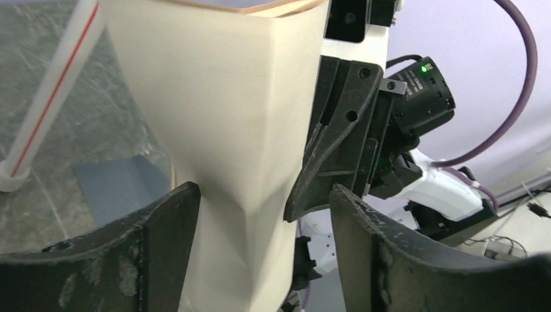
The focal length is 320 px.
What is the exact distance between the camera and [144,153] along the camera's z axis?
653 millimetres

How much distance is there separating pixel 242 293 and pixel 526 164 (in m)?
0.85

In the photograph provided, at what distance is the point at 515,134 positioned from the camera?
2.403 feet

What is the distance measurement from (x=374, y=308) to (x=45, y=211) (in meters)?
0.53

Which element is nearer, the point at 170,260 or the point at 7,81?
the point at 170,260

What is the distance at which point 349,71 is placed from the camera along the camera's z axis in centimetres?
21.9

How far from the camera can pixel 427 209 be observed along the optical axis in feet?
1.74

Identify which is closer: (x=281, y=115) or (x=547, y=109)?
(x=281, y=115)

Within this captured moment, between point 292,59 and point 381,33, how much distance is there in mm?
143

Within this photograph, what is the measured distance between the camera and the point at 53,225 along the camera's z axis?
468mm

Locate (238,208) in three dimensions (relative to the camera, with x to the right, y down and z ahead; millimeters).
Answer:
(-16, 23, 144)

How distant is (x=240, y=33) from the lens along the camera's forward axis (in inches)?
4.03

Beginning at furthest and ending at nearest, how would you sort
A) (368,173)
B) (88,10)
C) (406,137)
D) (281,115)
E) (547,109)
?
(547,109) → (406,137) → (88,10) → (368,173) → (281,115)

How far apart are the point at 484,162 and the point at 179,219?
0.86m

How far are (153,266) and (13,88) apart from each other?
2.012ft

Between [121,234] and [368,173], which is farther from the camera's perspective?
[368,173]

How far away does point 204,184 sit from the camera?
144mm

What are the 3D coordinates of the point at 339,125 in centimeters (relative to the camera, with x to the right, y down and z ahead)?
(4.1, -2.0, 20.5)

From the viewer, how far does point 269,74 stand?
11.3 cm

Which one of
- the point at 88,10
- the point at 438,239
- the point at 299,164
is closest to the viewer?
the point at 299,164

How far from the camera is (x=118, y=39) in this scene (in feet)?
0.37

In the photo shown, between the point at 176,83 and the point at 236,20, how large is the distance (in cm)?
3.3

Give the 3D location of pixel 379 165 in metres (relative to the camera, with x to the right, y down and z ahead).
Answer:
(0.109, 0.010, 0.336)
